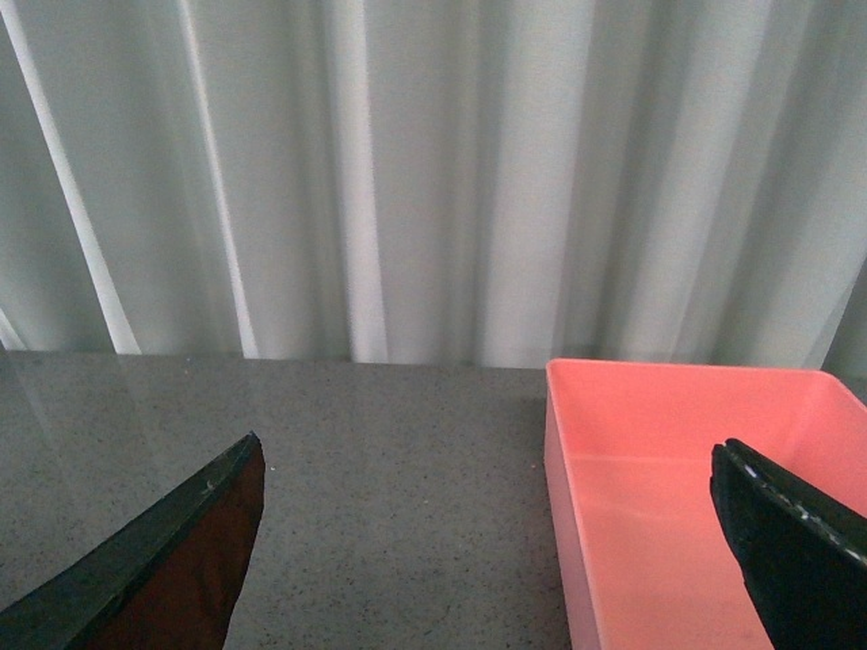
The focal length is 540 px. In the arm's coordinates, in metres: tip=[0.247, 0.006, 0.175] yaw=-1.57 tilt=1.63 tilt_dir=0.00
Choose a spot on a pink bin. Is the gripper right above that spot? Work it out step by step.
Pink bin: pixel (640, 494)
Going straight down, the gripper lands: below the image
Error right in the image: about 0.168 m
Error up in the image: about 0.276 m
Image right, in the arm's axes = (cos(yaw), sin(yaw)) = (cos(-1.57), sin(-1.57)) = (0.001, -1.000)
Image up, in the arm's axes = (-sin(yaw), cos(yaw)) = (1.000, 0.001)
Move = error right * image right + error up * image up = 0.168 * (0.001, -1.000) + 0.276 * (1.000, 0.001) = (0.276, -0.168) m
Target = tip + move = (0.247, 0.006) + (0.276, -0.168) = (0.523, -0.162) m
Length of the move = sqrt(0.276^2 + (-0.168)^2) = 0.323 m
Lined up (within 0.02 m)? 0.323 >= 0.02, so no
